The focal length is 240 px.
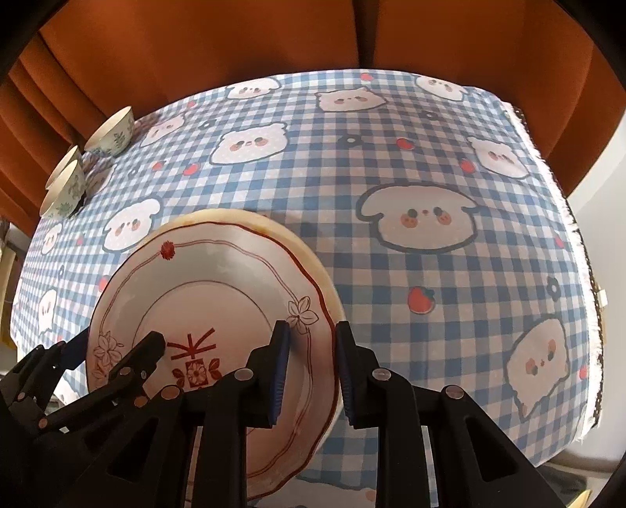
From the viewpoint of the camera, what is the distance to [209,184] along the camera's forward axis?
24.3cm

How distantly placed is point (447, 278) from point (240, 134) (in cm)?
29.6

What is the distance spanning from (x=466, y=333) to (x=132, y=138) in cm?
62.8

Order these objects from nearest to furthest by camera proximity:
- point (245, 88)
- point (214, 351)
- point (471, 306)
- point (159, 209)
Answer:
point (214, 351) < point (471, 306) < point (159, 209) < point (245, 88)

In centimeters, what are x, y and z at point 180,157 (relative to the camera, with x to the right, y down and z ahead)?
(-18.4, -15.6, 27.8)

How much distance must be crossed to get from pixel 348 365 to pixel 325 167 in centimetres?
20.6

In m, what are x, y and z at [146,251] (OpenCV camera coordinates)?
(-0.115, -0.012, 0.139)

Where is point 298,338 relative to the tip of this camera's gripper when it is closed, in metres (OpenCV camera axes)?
(-0.007, -0.001, -0.011)

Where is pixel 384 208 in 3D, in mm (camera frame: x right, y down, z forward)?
(66, -54, 206)

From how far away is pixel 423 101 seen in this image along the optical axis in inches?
11.07

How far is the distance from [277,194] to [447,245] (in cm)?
16.4

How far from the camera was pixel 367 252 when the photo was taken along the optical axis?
0.626 feet

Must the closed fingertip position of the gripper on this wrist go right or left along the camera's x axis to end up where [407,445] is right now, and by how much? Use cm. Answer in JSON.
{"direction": "right", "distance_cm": 2.3}

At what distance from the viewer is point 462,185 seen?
0.21m

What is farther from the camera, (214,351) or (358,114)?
(358,114)

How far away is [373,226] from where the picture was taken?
20.0 centimetres

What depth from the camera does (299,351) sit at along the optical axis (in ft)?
0.39

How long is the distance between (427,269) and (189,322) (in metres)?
0.18

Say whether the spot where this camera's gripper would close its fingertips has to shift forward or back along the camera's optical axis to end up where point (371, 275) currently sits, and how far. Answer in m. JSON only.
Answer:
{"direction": "forward", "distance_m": 0.054}

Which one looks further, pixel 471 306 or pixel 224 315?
pixel 471 306

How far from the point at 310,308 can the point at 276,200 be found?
0.14 m

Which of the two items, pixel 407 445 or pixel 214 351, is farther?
pixel 214 351

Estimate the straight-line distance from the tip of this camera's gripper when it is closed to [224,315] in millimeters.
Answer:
57

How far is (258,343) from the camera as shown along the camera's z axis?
5.34 inches

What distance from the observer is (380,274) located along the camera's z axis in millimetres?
183

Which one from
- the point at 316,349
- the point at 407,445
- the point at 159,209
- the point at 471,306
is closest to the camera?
the point at 407,445

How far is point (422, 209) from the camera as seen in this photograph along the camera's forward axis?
7.94 inches
